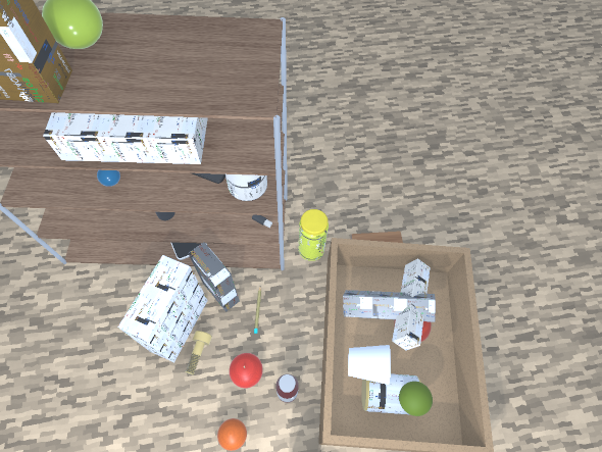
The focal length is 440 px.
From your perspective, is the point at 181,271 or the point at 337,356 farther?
the point at 337,356

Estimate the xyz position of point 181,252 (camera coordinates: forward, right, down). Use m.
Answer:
(1.050, -0.285, 0.063)

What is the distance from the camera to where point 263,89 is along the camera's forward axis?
60.3 cm

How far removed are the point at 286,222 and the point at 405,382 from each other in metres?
0.46

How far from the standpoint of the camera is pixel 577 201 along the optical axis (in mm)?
1158

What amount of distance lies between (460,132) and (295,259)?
2.019 feet

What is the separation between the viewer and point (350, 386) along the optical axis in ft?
3.05

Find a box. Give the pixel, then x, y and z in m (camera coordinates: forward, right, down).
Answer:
[410, 313], at (0.866, 0.215, 0.172)

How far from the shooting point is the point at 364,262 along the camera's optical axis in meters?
1.03

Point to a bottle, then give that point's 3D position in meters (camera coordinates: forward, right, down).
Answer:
[287, 388], at (0.813, -0.026, 0.298)

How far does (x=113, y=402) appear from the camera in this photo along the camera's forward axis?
908mm

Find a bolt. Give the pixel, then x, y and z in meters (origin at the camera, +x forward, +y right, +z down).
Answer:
[198, 349], at (0.933, -0.216, 0.260)

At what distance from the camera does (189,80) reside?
60.7 centimetres

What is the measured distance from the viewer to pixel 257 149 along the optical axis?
0.72m

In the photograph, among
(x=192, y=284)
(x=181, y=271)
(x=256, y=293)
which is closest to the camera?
(x=181, y=271)

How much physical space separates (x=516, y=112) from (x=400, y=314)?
78.4 cm

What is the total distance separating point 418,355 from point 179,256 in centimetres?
58.9

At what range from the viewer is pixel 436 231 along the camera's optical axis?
110.8 centimetres

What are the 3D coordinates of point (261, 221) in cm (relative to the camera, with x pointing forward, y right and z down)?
(93.9, -8.4, -0.9)

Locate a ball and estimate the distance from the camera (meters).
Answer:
(108, 178), 0.803 meters

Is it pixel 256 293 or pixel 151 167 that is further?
pixel 256 293
